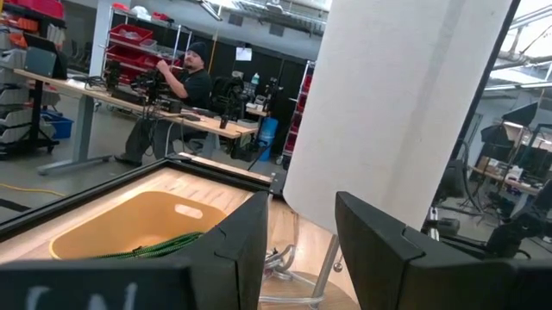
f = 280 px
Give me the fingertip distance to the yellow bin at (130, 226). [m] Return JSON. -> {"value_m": 0.377}
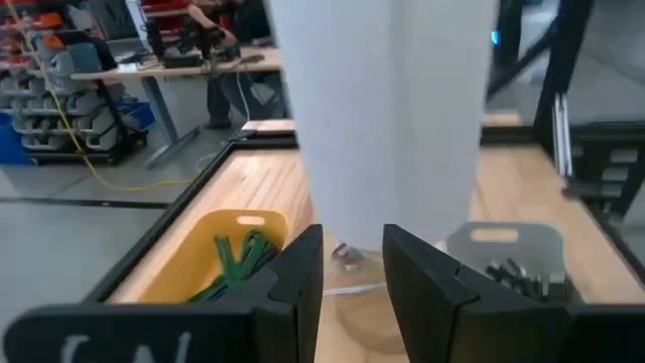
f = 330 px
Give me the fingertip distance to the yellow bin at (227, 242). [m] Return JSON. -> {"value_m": 0.420}
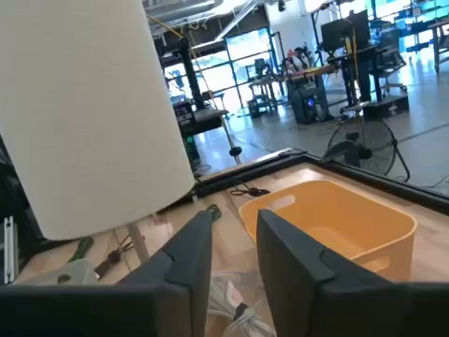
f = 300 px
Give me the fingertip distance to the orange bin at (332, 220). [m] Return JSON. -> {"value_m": 0.387}
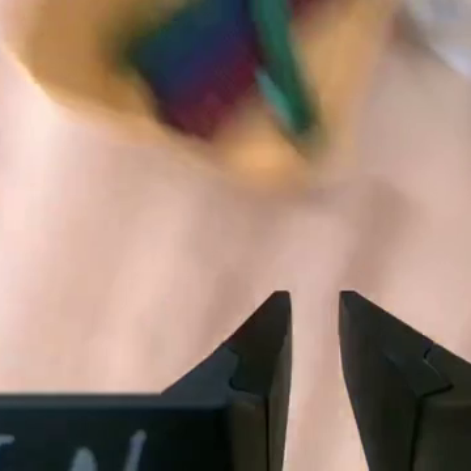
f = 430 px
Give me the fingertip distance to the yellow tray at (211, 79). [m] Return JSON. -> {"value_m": 0.157}
